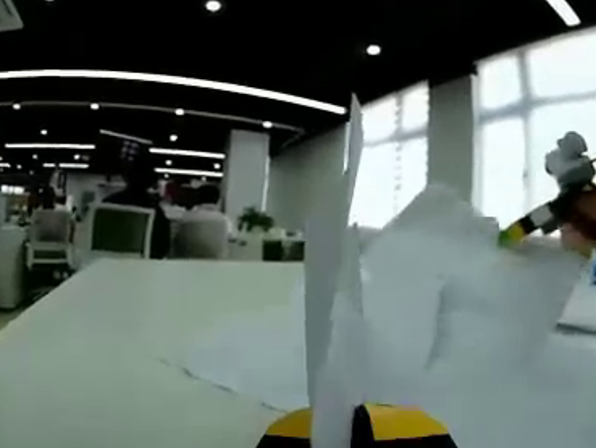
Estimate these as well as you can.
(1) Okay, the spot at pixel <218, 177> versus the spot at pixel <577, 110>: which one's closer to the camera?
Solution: The spot at pixel <577, 110> is closer to the camera.
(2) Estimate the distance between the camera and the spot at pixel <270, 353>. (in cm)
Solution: Estimated at 30 cm.
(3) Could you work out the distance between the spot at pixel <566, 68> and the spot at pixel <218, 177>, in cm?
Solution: Estimated: 600 cm.
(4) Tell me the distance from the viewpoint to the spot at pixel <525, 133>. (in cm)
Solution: Its depth is about 239 cm.
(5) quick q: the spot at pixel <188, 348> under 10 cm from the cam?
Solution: no
